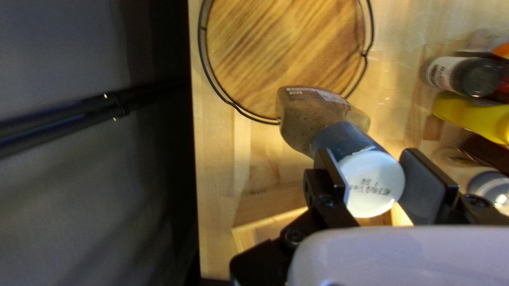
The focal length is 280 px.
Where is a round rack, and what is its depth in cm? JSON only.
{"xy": [286, 48], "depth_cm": 41.0}
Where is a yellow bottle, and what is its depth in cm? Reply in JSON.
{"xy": [472, 113], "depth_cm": 35.1}
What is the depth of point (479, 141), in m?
0.429
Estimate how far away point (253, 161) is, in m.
0.505
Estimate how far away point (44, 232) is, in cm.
38.9
